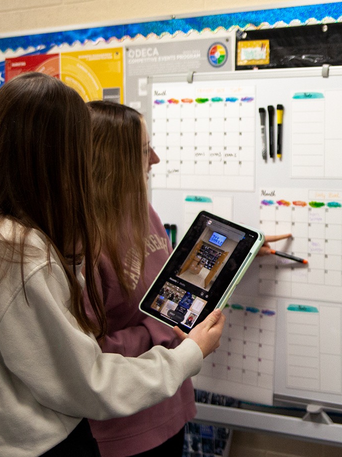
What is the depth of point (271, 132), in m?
1.547
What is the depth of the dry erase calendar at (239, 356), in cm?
156.2
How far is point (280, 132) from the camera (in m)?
1.538
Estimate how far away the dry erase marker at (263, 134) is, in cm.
155.4
